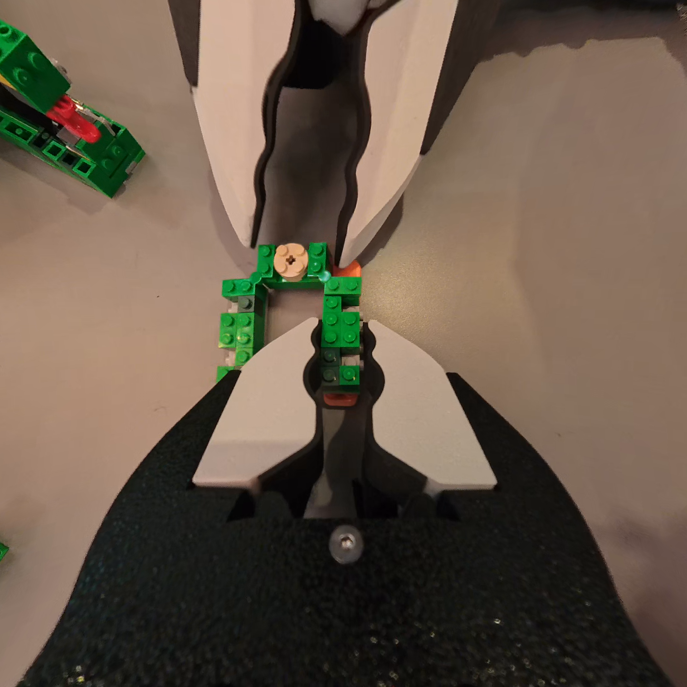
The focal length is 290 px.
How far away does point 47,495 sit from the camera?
0.130 meters

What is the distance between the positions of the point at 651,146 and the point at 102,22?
333 mm

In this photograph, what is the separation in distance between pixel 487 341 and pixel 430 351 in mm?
30

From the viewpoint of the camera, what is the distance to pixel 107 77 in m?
0.164

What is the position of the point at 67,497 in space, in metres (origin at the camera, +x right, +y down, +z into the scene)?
(-0.125, 0.070, 0.131)

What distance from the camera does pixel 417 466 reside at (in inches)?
2.62

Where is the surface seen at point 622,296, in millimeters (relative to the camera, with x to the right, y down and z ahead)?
(151, -26, 156)

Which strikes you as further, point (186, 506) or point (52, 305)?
point (52, 305)

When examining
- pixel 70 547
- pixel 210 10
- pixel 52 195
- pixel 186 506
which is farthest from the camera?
pixel 52 195

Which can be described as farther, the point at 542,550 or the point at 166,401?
the point at 166,401

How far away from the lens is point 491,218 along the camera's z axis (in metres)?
0.161

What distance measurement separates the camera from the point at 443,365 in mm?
147

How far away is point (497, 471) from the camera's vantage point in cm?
6.6

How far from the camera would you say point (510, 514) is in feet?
0.189

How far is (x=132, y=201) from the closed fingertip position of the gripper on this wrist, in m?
0.131

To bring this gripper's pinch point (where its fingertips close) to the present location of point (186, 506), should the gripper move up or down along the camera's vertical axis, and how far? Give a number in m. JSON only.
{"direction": "down", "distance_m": 0.042}

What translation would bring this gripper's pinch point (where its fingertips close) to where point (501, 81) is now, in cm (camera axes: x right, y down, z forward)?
(9.5, -14.9, 3.0)

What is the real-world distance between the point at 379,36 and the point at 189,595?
0.147 metres

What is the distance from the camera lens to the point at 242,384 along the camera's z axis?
89 millimetres

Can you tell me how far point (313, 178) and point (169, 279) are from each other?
9.4 centimetres

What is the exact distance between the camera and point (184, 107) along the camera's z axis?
0.536 feet

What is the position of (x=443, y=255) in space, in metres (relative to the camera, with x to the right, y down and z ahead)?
(0.054, -0.048, 0.156)

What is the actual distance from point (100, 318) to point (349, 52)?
0.668ft

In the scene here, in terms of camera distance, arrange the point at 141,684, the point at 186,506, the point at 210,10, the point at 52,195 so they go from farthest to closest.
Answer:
the point at 52,195
the point at 210,10
the point at 186,506
the point at 141,684

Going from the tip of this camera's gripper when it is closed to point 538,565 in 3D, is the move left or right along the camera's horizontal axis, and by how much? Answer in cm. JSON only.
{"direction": "right", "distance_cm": 3.4}

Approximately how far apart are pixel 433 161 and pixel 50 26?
23.6 centimetres

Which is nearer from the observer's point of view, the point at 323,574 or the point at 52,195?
the point at 323,574
